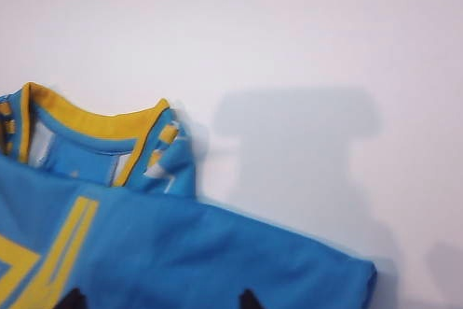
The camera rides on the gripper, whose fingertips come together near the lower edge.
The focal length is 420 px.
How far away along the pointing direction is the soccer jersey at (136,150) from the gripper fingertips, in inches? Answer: 6.4
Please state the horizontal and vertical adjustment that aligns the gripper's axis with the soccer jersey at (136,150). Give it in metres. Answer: left: 0.038, down: 0.064
